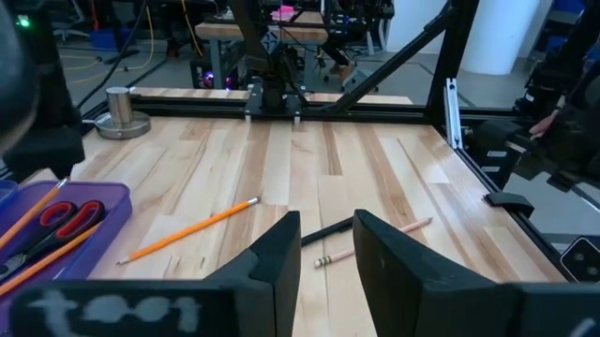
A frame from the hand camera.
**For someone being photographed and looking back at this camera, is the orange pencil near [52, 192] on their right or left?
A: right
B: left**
A: right

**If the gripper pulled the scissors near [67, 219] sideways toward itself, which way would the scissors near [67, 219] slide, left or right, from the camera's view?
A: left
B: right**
B: right

